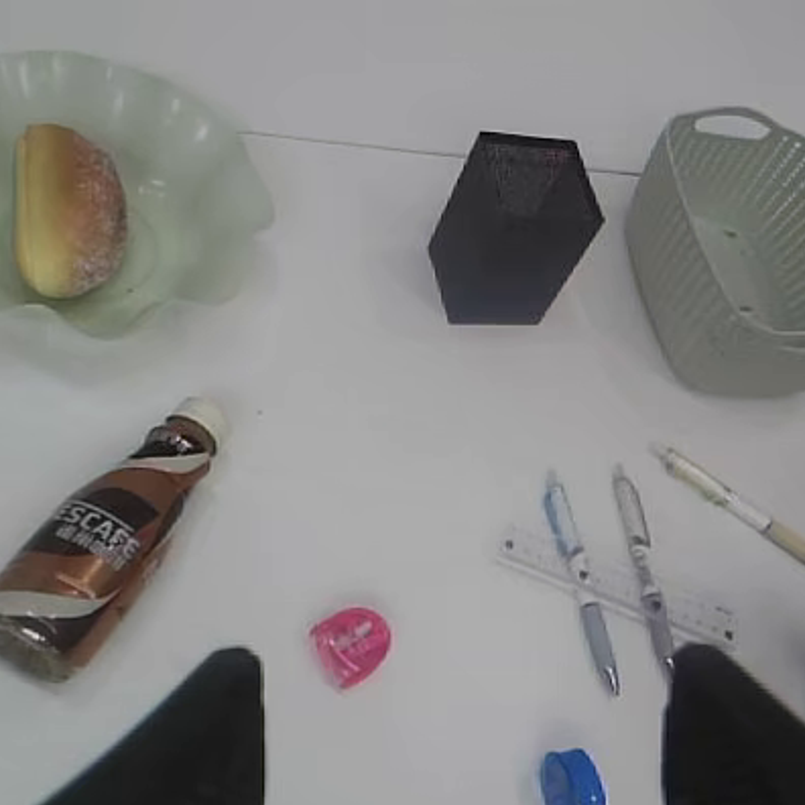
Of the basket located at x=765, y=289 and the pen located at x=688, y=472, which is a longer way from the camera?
Of the basket located at x=765, y=289 and the pen located at x=688, y=472, the camera is farther from the basket.
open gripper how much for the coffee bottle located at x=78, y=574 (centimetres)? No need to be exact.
To fit around the coffee bottle located at x=78, y=574, the fingers should spread 5 centimetres.
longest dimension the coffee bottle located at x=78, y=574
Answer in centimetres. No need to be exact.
Lengthwise, the coffee bottle located at x=78, y=574 comes in at around 16 centimetres.
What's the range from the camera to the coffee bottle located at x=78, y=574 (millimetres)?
In this image, the depth of the coffee bottle located at x=78, y=574 is roughly 465 millimetres.
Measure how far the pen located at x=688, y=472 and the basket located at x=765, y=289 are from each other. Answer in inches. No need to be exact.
Straight-line distance, the pen located at x=688, y=472 to the basket located at x=765, y=289: 9 inches.
